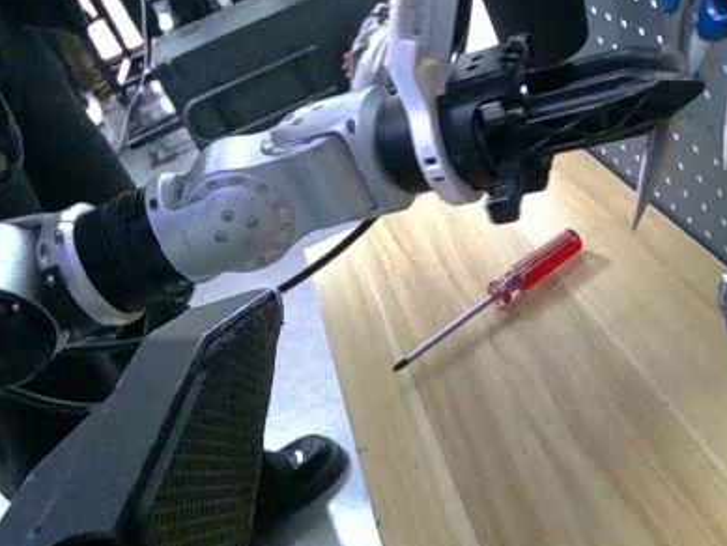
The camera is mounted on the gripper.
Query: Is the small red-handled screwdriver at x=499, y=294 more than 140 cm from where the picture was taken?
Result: no
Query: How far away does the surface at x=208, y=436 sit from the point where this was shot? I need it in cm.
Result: around 8 cm
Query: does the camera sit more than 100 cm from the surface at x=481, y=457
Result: no
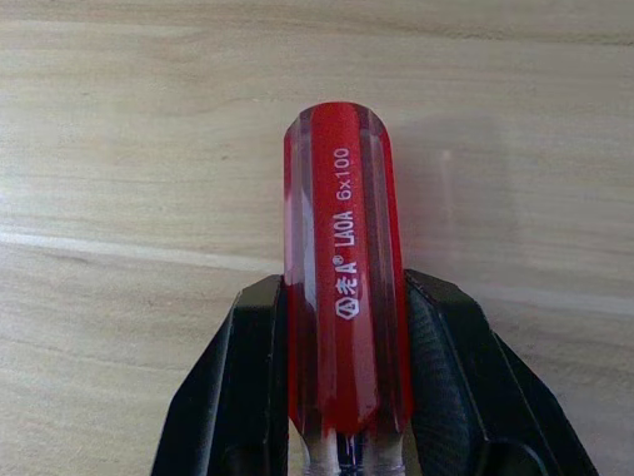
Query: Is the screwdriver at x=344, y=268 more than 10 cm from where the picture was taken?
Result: no
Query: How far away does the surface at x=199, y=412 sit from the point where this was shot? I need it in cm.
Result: around 6 cm
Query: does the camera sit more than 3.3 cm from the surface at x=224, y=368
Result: yes
